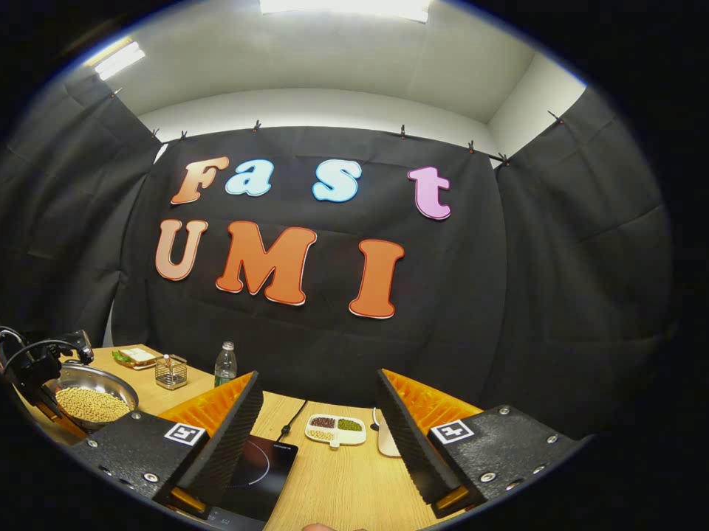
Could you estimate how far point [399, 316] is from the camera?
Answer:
0.799 metres
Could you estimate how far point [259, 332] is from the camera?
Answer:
0.785 metres
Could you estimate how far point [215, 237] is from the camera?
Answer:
0.839 metres
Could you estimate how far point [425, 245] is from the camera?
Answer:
0.854 metres
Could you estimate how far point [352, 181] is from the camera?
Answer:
0.908 metres
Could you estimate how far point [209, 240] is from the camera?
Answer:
0.836 metres
